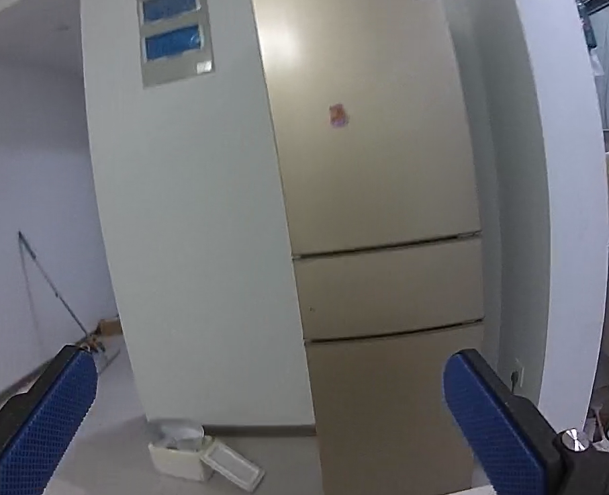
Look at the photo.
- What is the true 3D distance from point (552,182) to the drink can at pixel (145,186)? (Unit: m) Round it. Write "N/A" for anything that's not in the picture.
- N/A
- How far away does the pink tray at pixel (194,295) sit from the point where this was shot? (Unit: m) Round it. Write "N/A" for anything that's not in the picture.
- N/A
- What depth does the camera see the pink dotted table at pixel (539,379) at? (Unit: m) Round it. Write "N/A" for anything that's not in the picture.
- N/A
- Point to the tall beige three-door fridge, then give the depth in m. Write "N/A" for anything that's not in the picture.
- (369,198), 1.1 m
